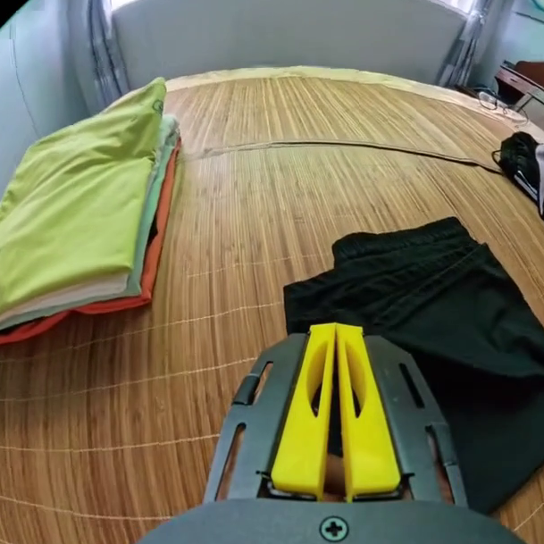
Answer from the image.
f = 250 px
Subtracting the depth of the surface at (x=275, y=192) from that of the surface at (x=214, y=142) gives 120 mm.
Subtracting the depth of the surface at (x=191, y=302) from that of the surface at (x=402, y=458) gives -222 mm.
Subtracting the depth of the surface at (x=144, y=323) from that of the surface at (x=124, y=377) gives -34 mm.
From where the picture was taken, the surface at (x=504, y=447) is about 132 mm away.
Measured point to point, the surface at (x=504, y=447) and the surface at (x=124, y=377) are 400 mm apart.
